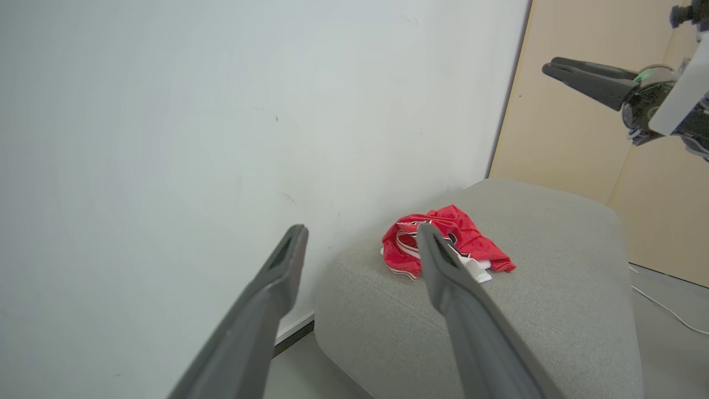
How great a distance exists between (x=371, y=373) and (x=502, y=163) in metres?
1.44

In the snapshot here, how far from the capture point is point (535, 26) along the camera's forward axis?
1.24 m

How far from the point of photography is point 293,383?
2.167 feet

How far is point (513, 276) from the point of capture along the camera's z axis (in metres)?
0.50

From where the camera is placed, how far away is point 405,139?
87.9 cm

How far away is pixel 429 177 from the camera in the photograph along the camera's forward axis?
1.10m

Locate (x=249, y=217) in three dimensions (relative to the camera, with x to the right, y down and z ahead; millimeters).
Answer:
(-211, 13, 543)

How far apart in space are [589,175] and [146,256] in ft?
5.62

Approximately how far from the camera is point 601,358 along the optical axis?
14.45 inches

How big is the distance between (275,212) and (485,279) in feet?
1.45

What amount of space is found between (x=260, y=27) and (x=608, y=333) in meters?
0.76

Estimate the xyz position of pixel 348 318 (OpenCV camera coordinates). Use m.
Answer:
(-0.012, 0.216, 0.541)

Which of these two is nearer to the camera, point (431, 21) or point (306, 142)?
point (306, 142)

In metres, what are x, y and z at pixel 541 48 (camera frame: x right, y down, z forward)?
(0.902, -0.782, 1.248)

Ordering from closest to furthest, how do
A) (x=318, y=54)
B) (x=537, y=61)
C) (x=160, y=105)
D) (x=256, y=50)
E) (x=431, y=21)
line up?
(x=160, y=105), (x=256, y=50), (x=318, y=54), (x=431, y=21), (x=537, y=61)

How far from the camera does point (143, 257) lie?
0.42 metres

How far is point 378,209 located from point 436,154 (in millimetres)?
389

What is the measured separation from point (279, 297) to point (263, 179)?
0.50 m

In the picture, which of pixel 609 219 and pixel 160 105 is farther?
pixel 609 219

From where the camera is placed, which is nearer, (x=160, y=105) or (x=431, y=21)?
(x=160, y=105)

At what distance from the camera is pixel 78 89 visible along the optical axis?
1.011 ft

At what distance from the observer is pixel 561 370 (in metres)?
0.36

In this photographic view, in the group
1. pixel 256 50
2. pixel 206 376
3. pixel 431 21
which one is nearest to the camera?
pixel 206 376
